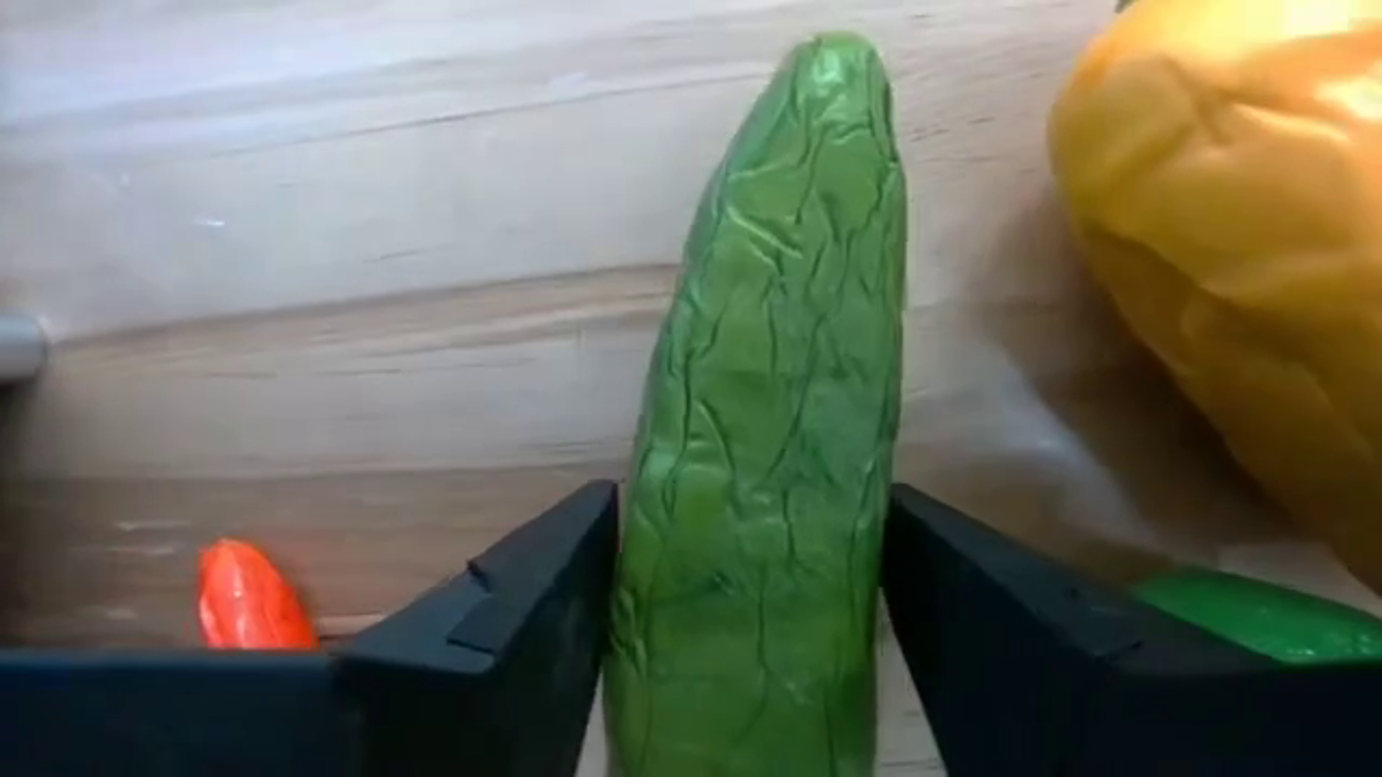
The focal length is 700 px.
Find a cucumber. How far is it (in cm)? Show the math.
Location: (756, 497)
Endpoints: (644, 398), (896, 416)
Apparent span = sqrt((896 - 644)^2 + (416 - 398)^2) = 253 px
True span ≈ 3.2 cm
Depth = focal length * true span / apparent span = 700 * 3.2 / 253 = 8.9 cm
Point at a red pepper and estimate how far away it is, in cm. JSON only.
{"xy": [251, 611], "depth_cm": 11.2}
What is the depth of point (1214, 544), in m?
0.114
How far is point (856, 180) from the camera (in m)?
0.086
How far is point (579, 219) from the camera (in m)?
0.117
